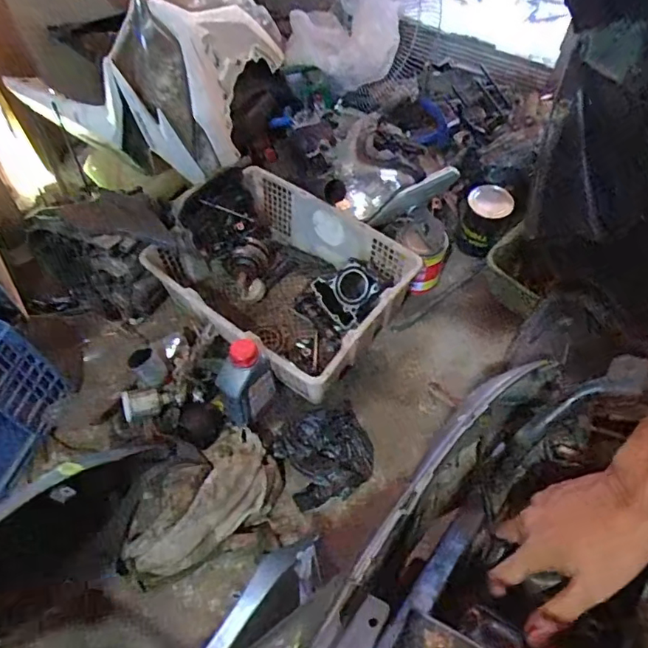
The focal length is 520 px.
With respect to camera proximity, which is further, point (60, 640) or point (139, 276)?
point (139, 276)

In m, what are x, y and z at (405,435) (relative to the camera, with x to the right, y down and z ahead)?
(0.159, 0.217, 1.019)

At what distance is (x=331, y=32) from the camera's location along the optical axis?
134.1 cm

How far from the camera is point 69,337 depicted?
1081 millimetres

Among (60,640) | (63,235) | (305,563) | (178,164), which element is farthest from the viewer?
(178,164)

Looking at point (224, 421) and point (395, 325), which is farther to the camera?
point (395, 325)

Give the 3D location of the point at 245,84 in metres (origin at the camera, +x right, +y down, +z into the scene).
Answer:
(-0.177, -0.539, 1.177)

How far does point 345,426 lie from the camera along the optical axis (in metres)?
0.996

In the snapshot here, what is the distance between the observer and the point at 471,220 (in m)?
1.180

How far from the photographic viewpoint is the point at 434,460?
48.4 centimetres

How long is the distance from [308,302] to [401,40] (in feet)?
2.186

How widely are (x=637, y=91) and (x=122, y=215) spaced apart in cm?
89.2

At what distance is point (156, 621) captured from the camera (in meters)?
0.839

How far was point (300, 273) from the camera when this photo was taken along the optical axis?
1.236m

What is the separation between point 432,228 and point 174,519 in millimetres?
774

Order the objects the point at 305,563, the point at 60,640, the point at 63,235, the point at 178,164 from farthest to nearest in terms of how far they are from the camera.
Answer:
the point at 178,164, the point at 63,235, the point at 60,640, the point at 305,563

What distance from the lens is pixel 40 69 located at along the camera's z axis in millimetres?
1273

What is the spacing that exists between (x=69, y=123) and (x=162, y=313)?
0.447 metres

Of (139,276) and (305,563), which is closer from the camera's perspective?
(305,563)

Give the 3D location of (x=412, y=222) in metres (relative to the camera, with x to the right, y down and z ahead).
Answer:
(0.196, -0.226, 1.162)

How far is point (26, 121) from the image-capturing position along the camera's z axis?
1.167 meters

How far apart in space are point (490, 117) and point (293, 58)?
1.615ft

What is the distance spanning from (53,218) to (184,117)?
1.093 ft
